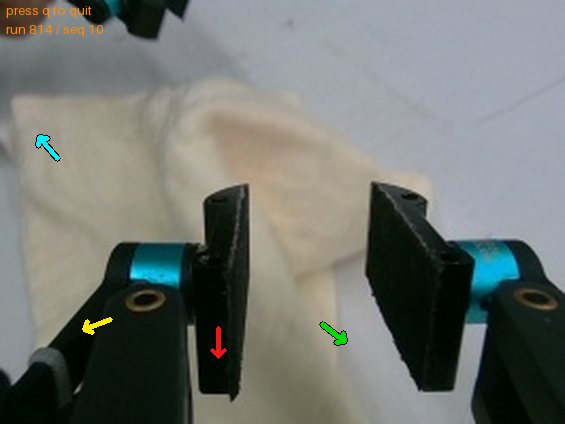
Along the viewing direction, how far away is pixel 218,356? 7.6 cm.
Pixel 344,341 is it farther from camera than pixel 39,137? No.
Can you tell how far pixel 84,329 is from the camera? 6.8 cm.
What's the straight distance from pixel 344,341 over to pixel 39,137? 23.1 cm.
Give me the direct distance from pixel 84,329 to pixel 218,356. 2.2 cm.
